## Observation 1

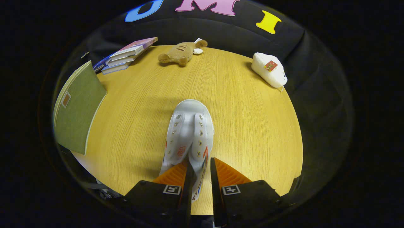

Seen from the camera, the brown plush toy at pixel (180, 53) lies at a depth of 294 millimeters.
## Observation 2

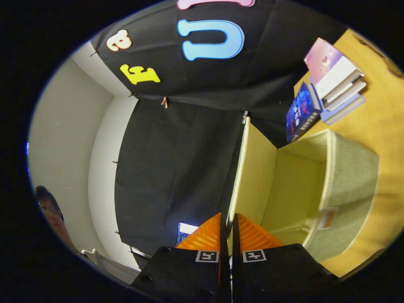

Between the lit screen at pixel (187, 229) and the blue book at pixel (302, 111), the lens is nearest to the blue book.
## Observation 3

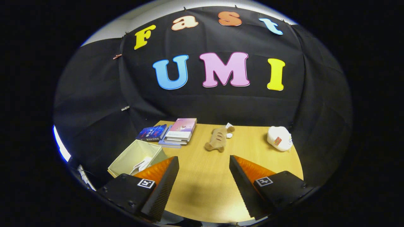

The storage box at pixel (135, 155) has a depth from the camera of 455 millimeters.
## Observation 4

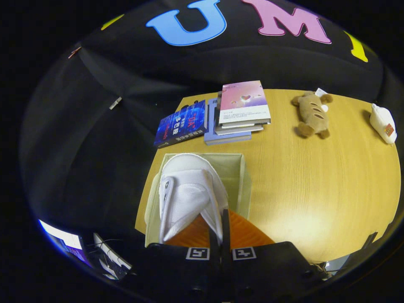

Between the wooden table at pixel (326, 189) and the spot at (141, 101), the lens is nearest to the wooden table at pixel (326, 189).
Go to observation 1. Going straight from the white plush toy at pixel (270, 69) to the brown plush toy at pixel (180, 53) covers 333 millimeters.
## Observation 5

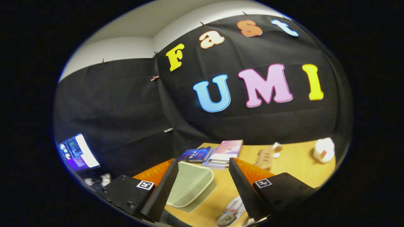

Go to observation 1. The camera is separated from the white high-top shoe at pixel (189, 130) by 152 millimeters.
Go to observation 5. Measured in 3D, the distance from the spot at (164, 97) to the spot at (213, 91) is 656 millimeters.
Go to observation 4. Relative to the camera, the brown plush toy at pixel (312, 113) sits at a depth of 325 millimeters.
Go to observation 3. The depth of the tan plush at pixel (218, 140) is 574 millimeters.
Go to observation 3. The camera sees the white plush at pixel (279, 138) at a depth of 443 millimeters.
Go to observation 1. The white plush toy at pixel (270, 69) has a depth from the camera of 287 millimeters.
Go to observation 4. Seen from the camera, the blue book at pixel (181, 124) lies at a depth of 538 millimeters.
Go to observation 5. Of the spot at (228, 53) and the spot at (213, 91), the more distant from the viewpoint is the spot at (213, 91).
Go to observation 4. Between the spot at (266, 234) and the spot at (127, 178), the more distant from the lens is the spot at (127, 178).
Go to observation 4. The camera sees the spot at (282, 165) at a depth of 358 millimeters.
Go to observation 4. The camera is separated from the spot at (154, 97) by 828 millimeters.
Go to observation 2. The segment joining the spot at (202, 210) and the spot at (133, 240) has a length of 908 millimeters.
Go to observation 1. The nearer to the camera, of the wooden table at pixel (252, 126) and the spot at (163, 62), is the wooden table at pixel (252, 126).
